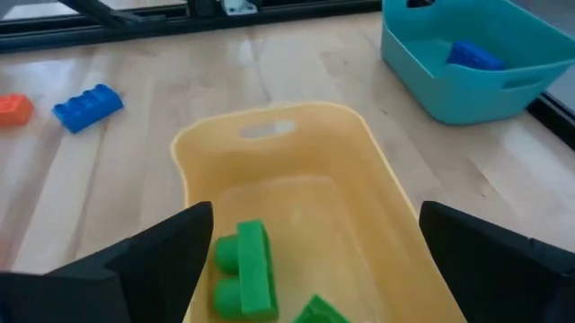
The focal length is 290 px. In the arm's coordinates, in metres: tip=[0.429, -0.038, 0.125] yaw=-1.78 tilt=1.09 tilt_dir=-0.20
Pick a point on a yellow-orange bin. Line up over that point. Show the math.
Yellow-orange bin: pixel (304, 178)
Going straight down, the gripper lands at: (309, 296)
Gap right in the picture ≈ 0.000 m
Gap up in the picture ≈ 0.106 m
Picture right, in the arm's axes = (cos(yaw), sin(yaw)) = (cos(-1.78), sin(-1.78)) = (-0.208, -0.978)
Picture up, in the arm's axes = (-sin(yaw), cos(yaw)) = (0.978, -0.208)
Move = gap right * picture right + gap up * picture up = 0.000 * (-0.208, -0.978) + 0.106 * (0.978, -0.208) = (0.104, -0.022) m
Goal = tip + move = (0.429, -0.038) + (0.104, -0.022) = (0.533, -0.060) m
Length of the move = sqrt(0.104^2 + (-0.022)^2) = 0.106 m
Lined up before the move (within 0.02 m)? 0.106 >= 0.02, so no
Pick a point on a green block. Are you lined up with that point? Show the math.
Green block: pixel (244, 295)
Going straight down, the gripper lands at: (309, 296)
Gap right in the picture ≈ -0.039 m
Gap up in the picture ≈ -0.002 m
Picture right, in the arm's axes = (cos(yaw), sin(yaw)) = (cos(-1.78), sin(-1.78)) = (-0.208, -0.978)
Picture up, in the arm's axes = (-sin(yaw), cos(yaw)) = (0.978, -0.208)
Move = gap right * picture right + gap up * picture up = -0.039 * (-0.208, -0.978) + (-0.002) * (0.978, -0.208) = (0.006, 0.039) m
Goal = tip + move = (0.429, -0.038) + (0.006, 0.039) = (0.435, 0.001) m
Length of the move = sqrt(0.006^2 + 0.039^2) = 0.039 m
Lined up (within 0.02 m)? 0.039 >= 0.02, so no
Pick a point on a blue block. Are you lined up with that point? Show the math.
Blue block: pixel (91, 107)
Going straight down, the gripper lands at: (309, 296)
Gap right in the picture ≈ -0.231 m
Gap up in the picture ≈ 0.197 m
Picture right, in the arm's axes = (cos(yaw), sin(yaw)) = (cos(-1.78), sin(-1.78)) = (-0.208, -0.978)
Picture up, in the arm's axes = (-sin(yaw), cos(yaw)) = (0.978, -0.208)
Move = gap right * picture right + gap up * picture up = -0.231 * (-0.208, -0.978) + 0.197 * (0.978, -0.208) = (0.241, 0.185) m
Goal = tip + move = (0.429, -0.038) + (0.241, 0.185) = (0.670, 0.147) m
Length of the move = sqrt(0.241^2 + 0.185^2) = 0.304 m
Lined up (within 0.02 m)? 0.304 >= 0.02, so no
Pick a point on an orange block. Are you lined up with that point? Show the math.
Orange block: pixel (14, 102)
Going straight down, the gripper lands at: (309, 296)
Gap right in the picture ≈ -0.317 m
Gap up in the picture ≈ 0.204 m
Picture right, in the arm's axes = (cos(yaw), sin(yaw)) = (cos(-1.78), sin(-1.78)) = (-0.208, -0.978)
Picture up, in the arm's axes = (-sin(yaw), cos(yaw)) = (0.978, -0.208)
Move = gap right * picture right + gap up * picture up = -0.317 * (-0.208, -0.978) + 0.204 * (0.978, -0.208) = (0.265, 0.268) m
Goal = tip + move = (0.429, -0.038) + (0.265, 0.268) = (0.694, 0.230) m
Length of the move = sqrt(0.265^2 + 0.268^2) = 0.377 m
Lined up (within 0.02 m)? 0.377 >= 0.02, so no
